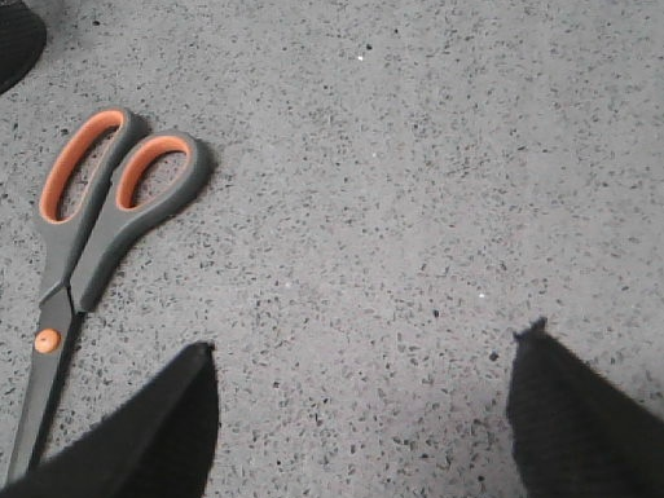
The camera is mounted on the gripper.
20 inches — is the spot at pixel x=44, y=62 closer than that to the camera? Yes
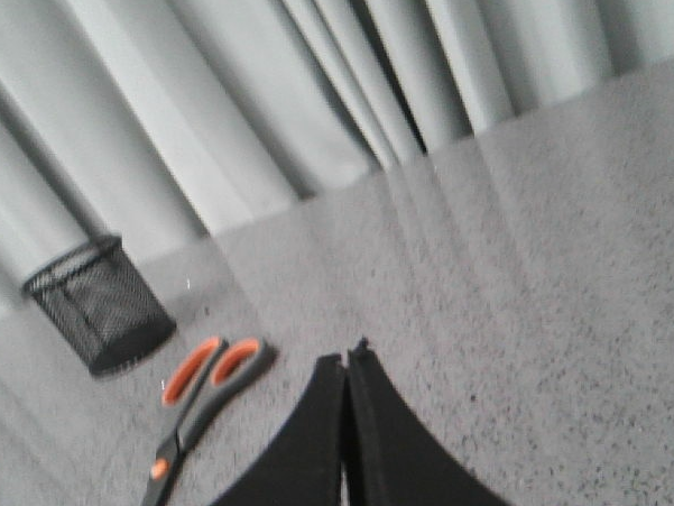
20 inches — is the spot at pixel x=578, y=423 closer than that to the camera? Yes
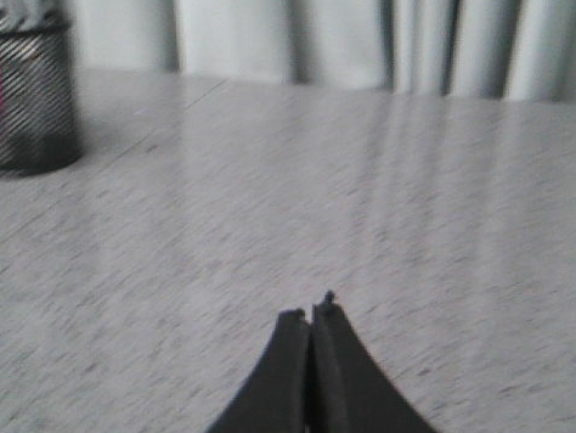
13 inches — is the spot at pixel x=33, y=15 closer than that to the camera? No
